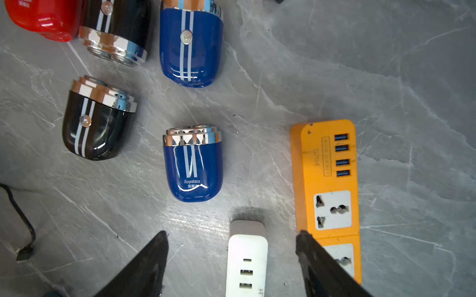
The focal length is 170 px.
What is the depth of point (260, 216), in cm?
19.1
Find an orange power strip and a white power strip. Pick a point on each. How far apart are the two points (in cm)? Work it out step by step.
Orange power strip: pixel (323, 142), depth ≈ 15.1 cm
White power strip: pixel (248, 242), depth ≈ 16.7 cm
Offset in the image plane ≈ 11.4 cm
Depth offset = 16.7 - 15.1 = 1.6 cm
Total distance = √(offset in the image plane² + depth offset²) = √(11.4² + 1.6²) = 11.5 cm
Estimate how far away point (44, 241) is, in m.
0.199
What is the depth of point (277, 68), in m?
0.175
